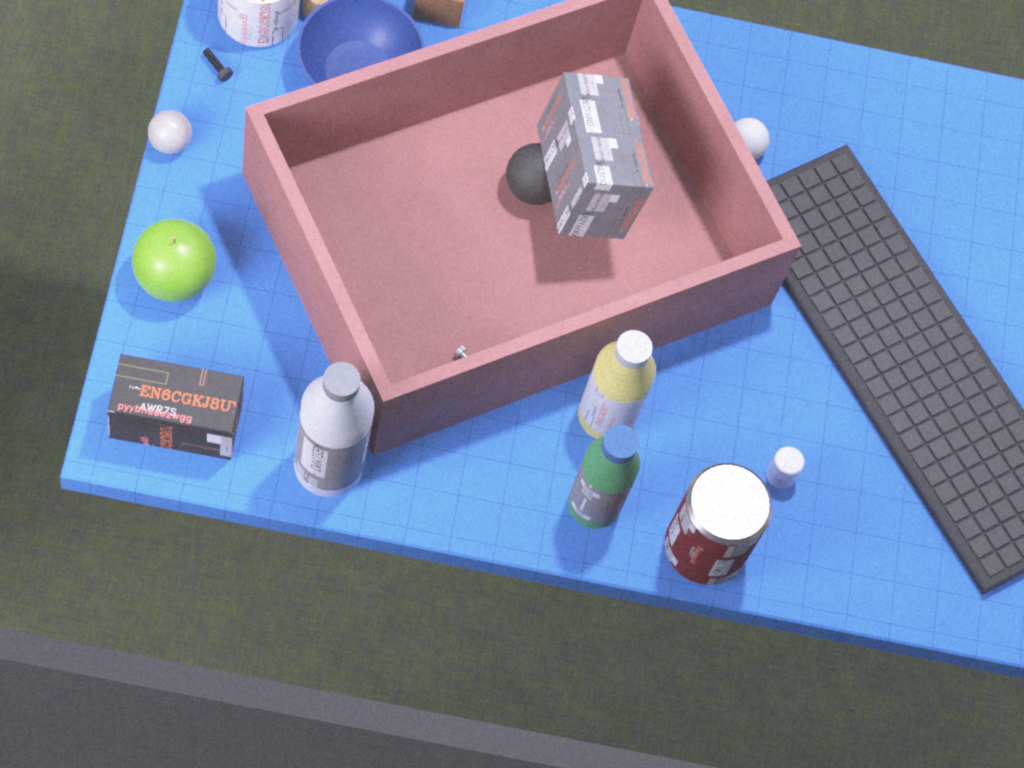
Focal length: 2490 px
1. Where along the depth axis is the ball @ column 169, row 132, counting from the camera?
2.24 m
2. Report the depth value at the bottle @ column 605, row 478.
2.08 m
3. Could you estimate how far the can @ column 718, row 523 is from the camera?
2.07 m
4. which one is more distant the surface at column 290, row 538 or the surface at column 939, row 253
the surface at column 290, row 538
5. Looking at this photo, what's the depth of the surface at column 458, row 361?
2.09 m
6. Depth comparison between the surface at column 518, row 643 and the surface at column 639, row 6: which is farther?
the surface at column 518, row 643
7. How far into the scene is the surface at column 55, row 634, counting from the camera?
2.95 m
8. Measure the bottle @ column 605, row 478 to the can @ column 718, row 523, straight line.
0.10 m
